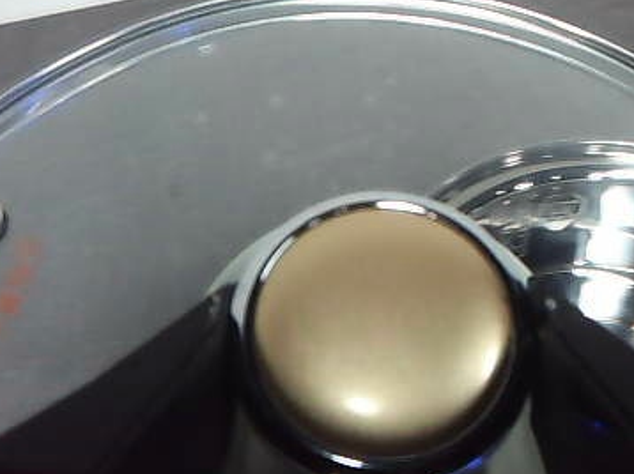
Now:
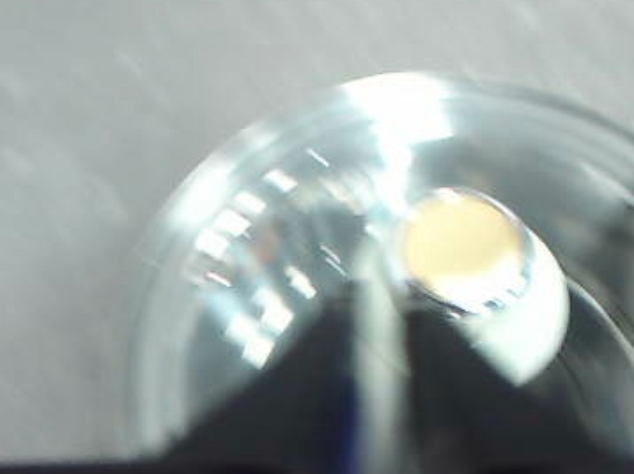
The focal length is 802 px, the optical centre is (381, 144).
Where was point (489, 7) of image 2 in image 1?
out of view
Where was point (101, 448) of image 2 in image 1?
hidden
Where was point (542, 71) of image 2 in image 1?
out of view
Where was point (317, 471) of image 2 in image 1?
on the gripper
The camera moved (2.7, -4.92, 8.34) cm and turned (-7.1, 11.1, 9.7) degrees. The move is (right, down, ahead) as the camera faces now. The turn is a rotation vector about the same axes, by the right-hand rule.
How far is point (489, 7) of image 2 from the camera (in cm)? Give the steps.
In image 1: out of view, so can't triangulate
Estimated depth ≈ 60.4 cm
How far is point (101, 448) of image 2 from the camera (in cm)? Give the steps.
In image 1: hidden, so can't triangulate
Estimated depth ≈ 40.5 cm
